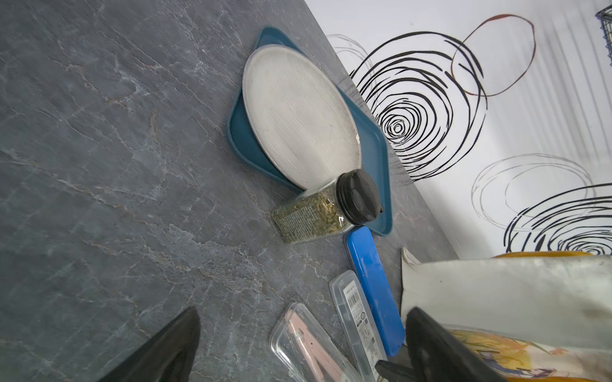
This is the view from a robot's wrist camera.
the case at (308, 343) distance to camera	21.1 centimeters
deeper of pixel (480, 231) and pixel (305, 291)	Pixel (480, 231)
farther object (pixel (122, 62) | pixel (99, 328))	Pixel (122, 62)
